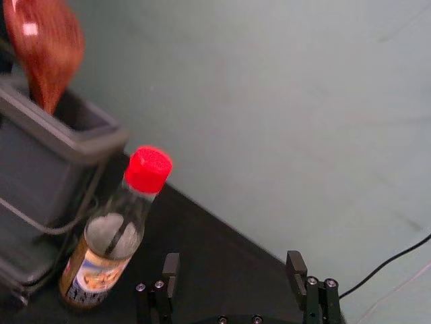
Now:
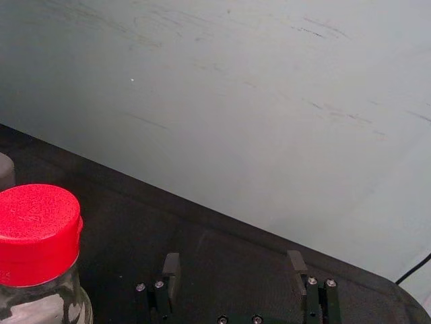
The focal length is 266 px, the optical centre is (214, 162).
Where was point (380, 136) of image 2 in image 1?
[342, 182]
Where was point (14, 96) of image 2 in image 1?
hidden
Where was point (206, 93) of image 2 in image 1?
[211, 114]
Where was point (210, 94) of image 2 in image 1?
[214, 116]
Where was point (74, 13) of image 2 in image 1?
[119, 21]
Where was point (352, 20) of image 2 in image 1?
[337, 88]
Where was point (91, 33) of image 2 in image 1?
[128, 41]
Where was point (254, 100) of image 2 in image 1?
[249, 129]
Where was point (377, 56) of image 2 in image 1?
[350, 120]
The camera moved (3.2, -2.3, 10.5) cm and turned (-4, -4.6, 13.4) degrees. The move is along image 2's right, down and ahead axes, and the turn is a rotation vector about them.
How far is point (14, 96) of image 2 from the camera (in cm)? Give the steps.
In image 1: hidden, so can't triangulate
Estimated depth ≈ 74.0 cm
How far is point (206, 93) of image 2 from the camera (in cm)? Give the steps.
In image 1: (211, 114)
Lens distortion: small
Corrected for the turn = (211, 114) rotated by (4, 4.6, -13.4) degrees = (219, 94)
Parallax in x = 219 − 206 = 13 px
Pixels from centre = 219 − 214 = 5 px
Depth = (focal length × move right − pixels from centre × move ahead) / parallax = (266 × 3.2 − 5 × 10.5) / 13 = (851.2 − 52.5) / 13 = 798.7 / 13 = 61.4 cm
